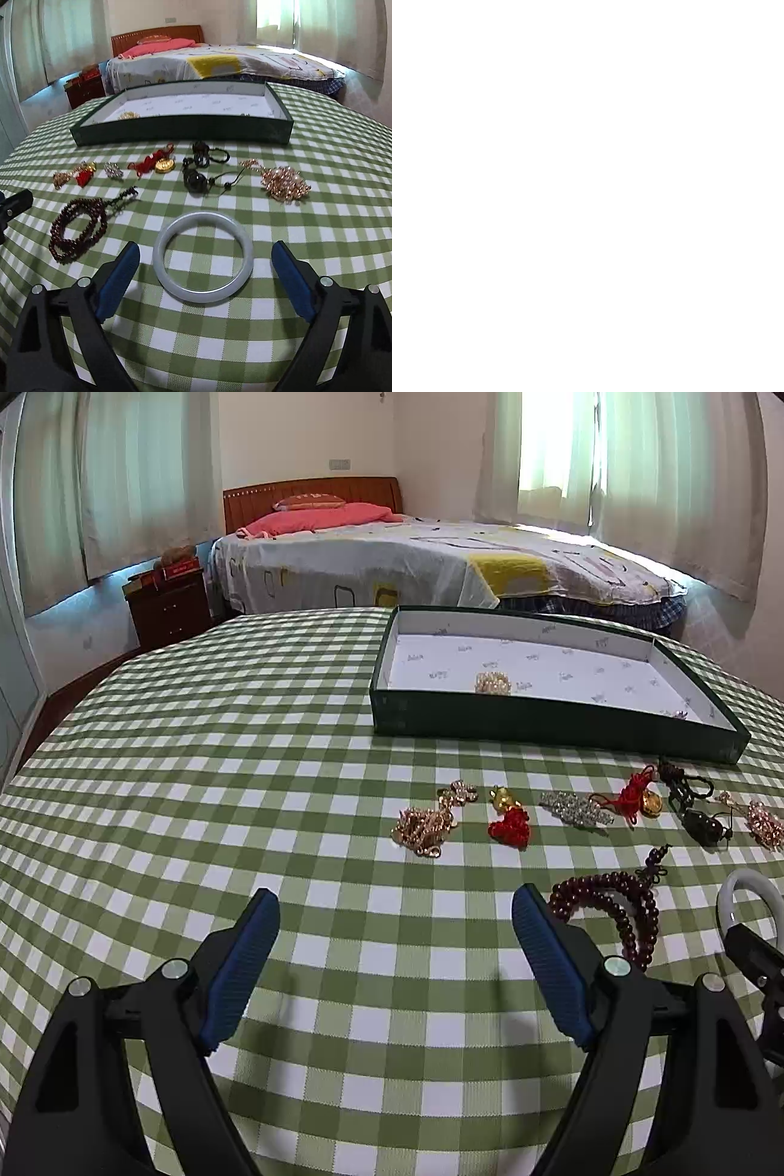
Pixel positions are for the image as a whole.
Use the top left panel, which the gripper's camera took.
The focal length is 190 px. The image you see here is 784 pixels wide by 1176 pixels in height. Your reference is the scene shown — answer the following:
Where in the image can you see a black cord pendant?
(198, 178)

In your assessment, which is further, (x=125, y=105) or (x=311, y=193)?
(x=125, y=105)

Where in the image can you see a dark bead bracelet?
(78, 232)

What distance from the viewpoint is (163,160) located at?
195 millimetres

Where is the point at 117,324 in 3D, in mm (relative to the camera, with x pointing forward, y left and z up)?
(92, 53, -84)

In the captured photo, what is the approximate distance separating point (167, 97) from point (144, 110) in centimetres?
7.7

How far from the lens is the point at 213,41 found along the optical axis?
6.407ft

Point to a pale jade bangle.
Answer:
(203,256)

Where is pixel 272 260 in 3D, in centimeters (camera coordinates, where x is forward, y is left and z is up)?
(10.8, -4.9, -4.2)

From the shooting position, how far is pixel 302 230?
129 millimetres

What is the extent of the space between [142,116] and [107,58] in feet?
7.549

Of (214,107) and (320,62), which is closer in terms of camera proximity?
(214,107)

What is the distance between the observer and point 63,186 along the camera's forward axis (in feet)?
0.639

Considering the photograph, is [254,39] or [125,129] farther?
[254,39]

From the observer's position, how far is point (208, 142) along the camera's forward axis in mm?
221

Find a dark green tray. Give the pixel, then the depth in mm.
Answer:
(183,132), 223 mm

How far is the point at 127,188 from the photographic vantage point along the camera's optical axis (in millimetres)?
180

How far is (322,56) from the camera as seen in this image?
3.102 feet

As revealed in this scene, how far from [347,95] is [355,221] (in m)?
1.695

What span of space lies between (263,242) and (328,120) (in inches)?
12.25

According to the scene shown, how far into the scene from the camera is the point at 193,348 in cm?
8.2
